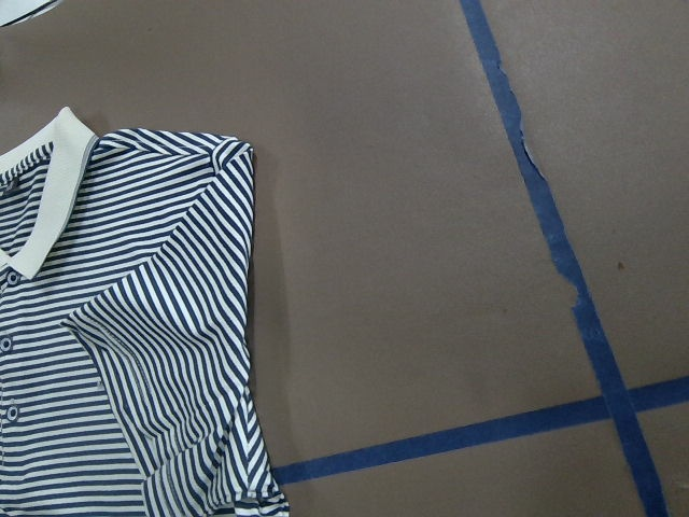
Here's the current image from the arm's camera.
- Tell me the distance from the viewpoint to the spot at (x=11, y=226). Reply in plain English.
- Depth: 0.398 m.
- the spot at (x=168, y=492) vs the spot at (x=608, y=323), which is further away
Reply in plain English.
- The spot at (x=168, y=492) is further away.
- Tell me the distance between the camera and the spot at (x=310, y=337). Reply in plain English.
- Looks like 0.282 m.
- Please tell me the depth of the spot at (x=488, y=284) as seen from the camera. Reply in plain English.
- It's roughly 0.248 m from the lens.
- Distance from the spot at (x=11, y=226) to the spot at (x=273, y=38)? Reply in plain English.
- Roughly 0.261 m.
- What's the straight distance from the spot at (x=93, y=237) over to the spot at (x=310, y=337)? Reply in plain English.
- Approximately 0.188 m.
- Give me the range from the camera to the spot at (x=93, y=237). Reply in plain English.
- Around 0.358 m.
